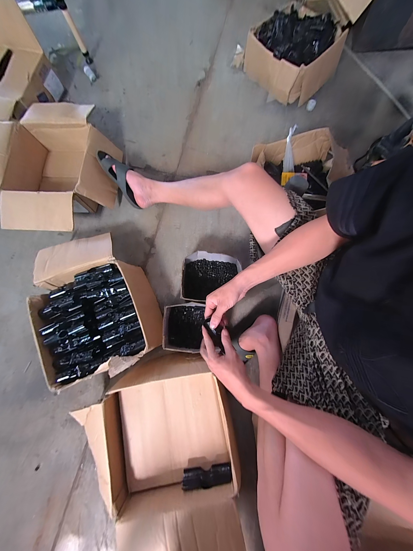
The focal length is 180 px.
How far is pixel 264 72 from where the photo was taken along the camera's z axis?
2.759ft

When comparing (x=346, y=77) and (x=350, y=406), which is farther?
(x=346, y=77)

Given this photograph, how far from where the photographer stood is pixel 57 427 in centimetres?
62.0

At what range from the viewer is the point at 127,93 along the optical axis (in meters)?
0.884

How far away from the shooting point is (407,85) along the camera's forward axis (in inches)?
33.69

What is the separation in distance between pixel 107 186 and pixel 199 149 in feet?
1.387

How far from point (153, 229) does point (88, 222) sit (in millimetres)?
274

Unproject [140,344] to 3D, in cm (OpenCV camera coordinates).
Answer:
(-19.8, 20.8, 55.2)

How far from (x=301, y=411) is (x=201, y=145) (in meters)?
0.973

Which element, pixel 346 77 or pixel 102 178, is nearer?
pixel 102 178

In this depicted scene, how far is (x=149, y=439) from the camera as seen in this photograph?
54.2 cm

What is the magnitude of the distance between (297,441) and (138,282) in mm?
561

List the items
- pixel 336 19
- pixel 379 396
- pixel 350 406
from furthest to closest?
1. pixel 336 19
2. pixel 350 406
3. pixel 379 396

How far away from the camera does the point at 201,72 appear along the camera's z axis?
89.7 centimetres

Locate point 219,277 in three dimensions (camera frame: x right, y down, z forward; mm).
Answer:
(48, 7, 693)

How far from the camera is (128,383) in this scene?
52.3 cm

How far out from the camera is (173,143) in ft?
2.723

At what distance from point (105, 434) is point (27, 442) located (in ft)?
1.234

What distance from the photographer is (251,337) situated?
566 mm

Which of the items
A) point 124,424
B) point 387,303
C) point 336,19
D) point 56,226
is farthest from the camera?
point 336,19

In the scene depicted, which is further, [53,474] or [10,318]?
[10,318]

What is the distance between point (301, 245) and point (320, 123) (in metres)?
0.875

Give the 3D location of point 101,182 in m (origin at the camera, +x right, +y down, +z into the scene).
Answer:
(-0.409, -0.361, 0.715)
